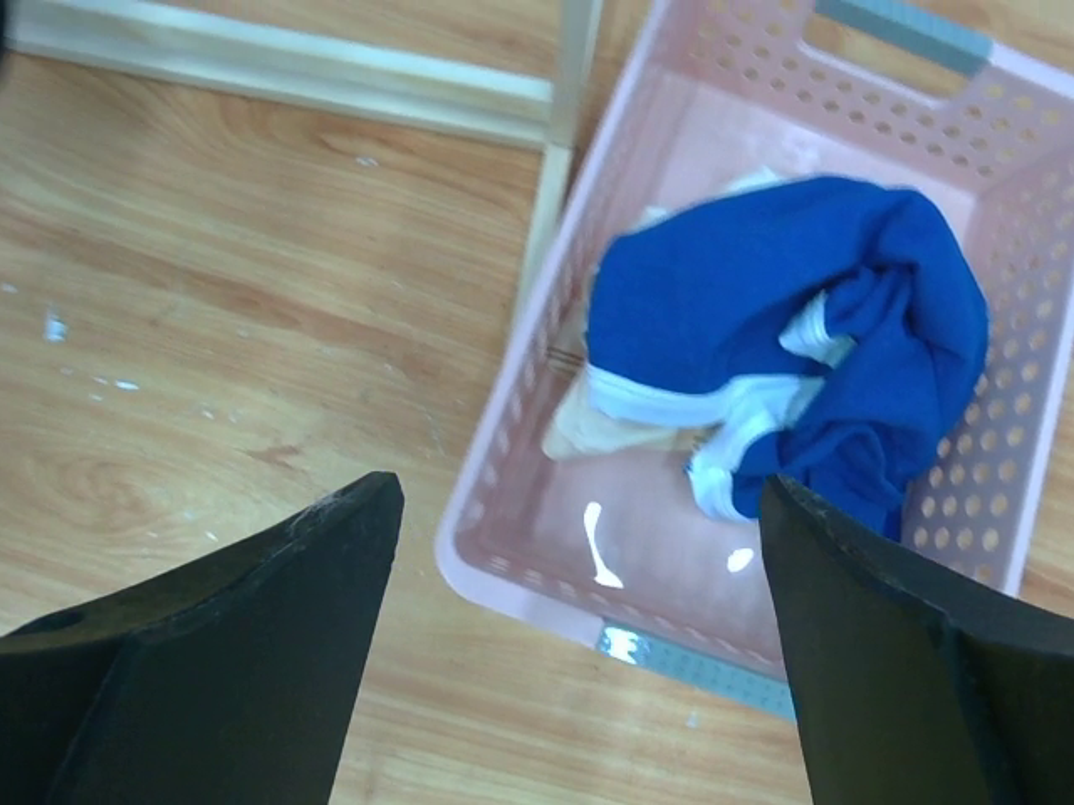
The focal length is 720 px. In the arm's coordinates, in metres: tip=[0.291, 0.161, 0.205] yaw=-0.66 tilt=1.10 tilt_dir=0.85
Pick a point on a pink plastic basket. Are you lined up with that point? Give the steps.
Pink plastic basket: at (581, 549)
Spot straight below the gripper: (546, 533)
Gap right in the image ~ 0.016 m
Gap up in the image ~ -0.007 m
Image right, in the arm's axes = (cos(yaw), sin(yaw)) = (cos(-0.66), sin(-0.66)) = (0.790, -0.613)
Image up, in the arm's axes = (-sin(yaw), cos(yaw)) = (0.613, 0.790)
Move = gap right * image right + gap up * image up = 0.016 * (0.790, -0.613) + (-0.007) * (0.613, 0.790) = (0.008, -0.015) m
Target = tip + move = (0.291, 0.161) + (0.008, -0.015) = (0.299, 0.146) m
Distance to move = sqrt(0.008**2 + (-0.015)**2) = 0.017 m
Lined up (within 0.02 m)? 0.017 < 0.02, so yes
